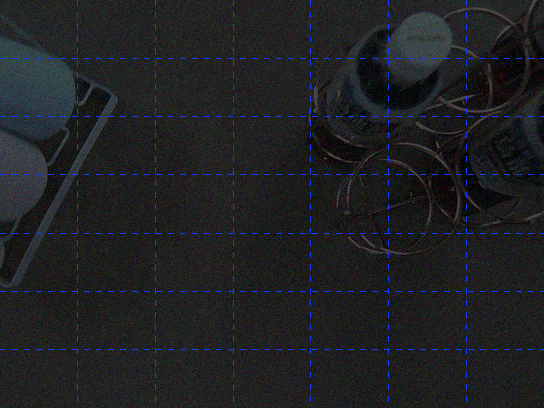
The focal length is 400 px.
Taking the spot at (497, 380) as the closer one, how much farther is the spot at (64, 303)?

0.089 metres

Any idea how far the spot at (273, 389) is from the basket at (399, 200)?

0.280 metres

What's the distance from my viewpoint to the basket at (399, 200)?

0.472 metres

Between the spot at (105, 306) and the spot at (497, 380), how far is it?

0.488 metres

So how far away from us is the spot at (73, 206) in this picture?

0.540 metres

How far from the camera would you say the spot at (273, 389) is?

0.491 metres

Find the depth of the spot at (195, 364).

0.511 metres

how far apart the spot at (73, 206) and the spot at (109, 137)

0.107 metres

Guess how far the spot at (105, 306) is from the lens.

0.530 metres

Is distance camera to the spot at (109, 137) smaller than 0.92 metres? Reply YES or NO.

YES

